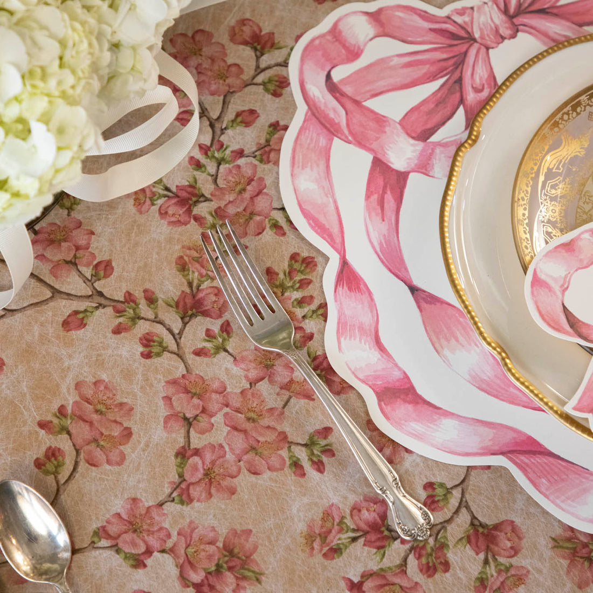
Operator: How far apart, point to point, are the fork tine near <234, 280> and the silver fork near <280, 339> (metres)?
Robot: 0.036 m
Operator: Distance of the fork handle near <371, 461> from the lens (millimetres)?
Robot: 383 mm
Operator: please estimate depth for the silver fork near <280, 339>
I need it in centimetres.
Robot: 38.8 cm
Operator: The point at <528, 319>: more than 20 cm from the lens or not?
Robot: Yes
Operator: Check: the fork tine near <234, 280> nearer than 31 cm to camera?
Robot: No
